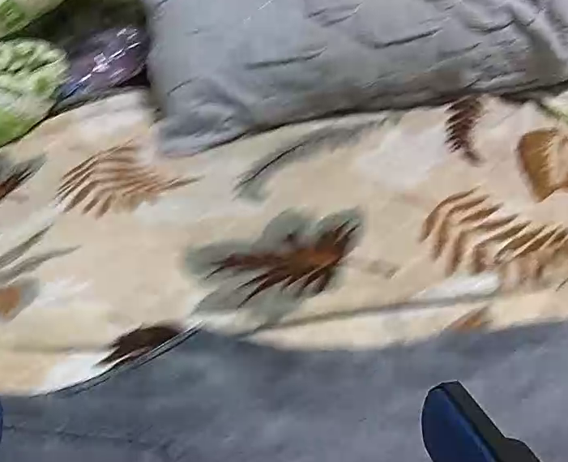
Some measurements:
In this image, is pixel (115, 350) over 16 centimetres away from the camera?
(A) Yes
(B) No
A

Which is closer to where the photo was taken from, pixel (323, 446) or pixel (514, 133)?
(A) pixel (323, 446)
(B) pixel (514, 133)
A

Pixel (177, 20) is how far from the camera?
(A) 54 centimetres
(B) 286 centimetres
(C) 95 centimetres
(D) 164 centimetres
A

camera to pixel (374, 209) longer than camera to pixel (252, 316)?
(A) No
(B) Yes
B

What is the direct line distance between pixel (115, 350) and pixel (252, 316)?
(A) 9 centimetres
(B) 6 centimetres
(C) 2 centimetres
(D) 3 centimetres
A

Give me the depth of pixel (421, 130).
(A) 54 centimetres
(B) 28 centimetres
A

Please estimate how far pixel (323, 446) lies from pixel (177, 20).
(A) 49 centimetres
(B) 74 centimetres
A

